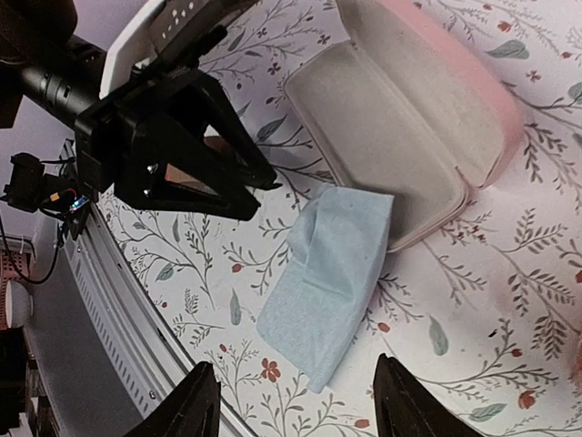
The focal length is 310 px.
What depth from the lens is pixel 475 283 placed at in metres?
0.16

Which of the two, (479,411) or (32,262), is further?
(32,262)

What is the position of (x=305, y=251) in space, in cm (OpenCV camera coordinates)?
(0.9, 2.4, 21.3)

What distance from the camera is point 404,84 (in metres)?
0.19

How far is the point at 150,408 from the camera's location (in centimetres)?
27.5

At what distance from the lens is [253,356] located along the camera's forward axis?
22.5 cm

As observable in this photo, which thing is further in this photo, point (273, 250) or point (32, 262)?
point (32, 262)

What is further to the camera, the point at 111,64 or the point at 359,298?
the point at 359,298

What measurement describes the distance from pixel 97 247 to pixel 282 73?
1.137 ft

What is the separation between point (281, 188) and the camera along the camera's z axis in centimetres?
24.0

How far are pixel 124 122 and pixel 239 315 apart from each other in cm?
16.8

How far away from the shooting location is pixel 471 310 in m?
0.16

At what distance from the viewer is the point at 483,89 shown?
0.325 feet

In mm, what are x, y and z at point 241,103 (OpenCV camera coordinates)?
(-49, -109, 283)

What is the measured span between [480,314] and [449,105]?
0.12m

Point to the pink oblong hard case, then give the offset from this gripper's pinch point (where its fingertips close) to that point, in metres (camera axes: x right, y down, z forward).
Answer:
(391,137), offset (0.066, -0.106, 0.105)

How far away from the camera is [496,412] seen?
0.13 m

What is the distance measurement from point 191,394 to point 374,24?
0.22 meters
